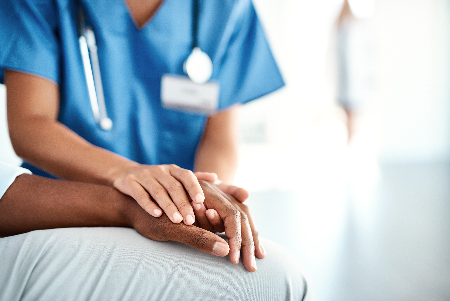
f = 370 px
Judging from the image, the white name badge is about 0.076 m long.
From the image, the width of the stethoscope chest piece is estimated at 0.047 m.
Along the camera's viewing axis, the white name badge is 0.478 m out.
